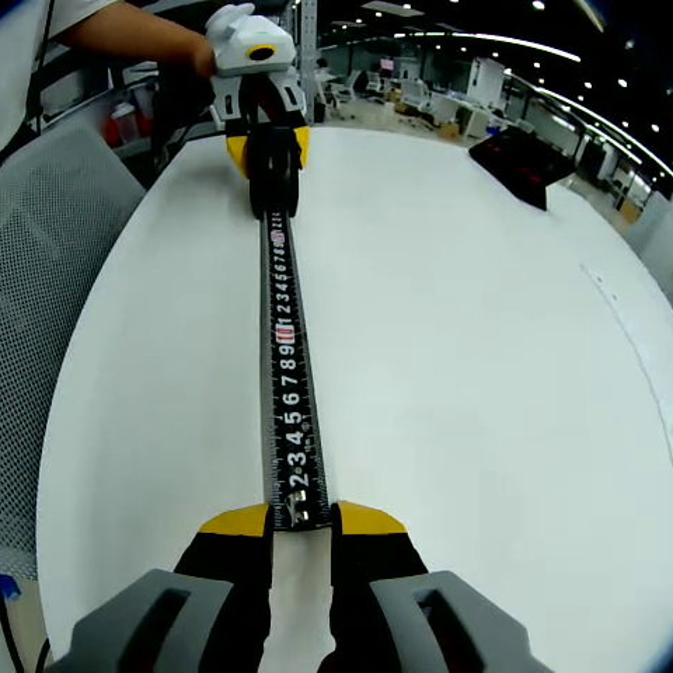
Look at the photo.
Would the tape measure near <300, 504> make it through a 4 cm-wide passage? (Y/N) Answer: Y
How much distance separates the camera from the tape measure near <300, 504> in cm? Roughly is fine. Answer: 11
